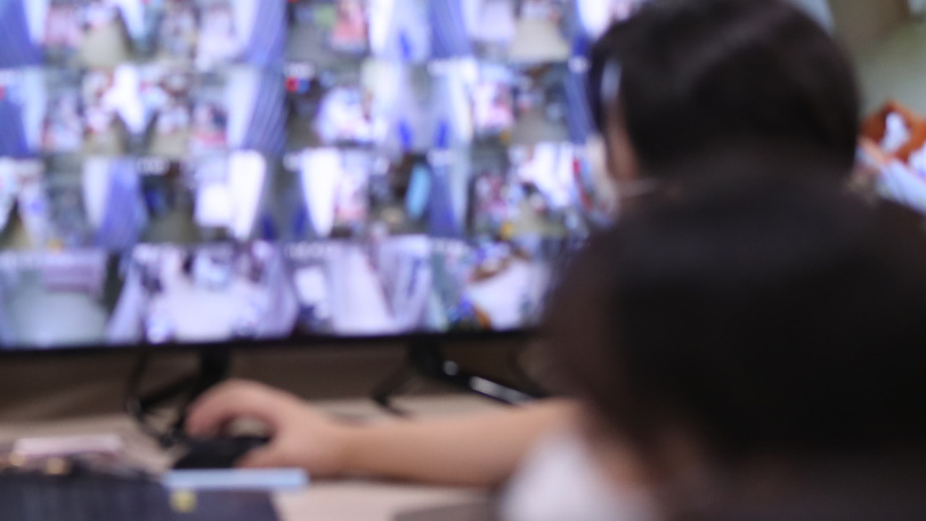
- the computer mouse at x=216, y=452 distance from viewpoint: 79.9 in.
